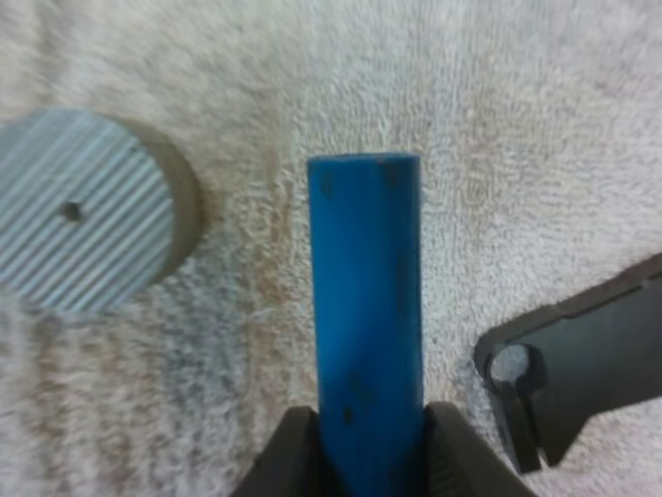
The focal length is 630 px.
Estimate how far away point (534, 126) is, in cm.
17.5
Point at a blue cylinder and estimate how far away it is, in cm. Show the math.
Location: (364, 194)
Opposite edges: (315, 326), (420, 324)
Size in the image = √((420 − 315)² + (326 − 324)²) = 105 px
True size ≈ 1.4 cm
Depth = focal length × true size / size in the image = 630 × 1.4 / 105 = 8.4 cm
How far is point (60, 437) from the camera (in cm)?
19.2
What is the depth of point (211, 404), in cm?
19.0
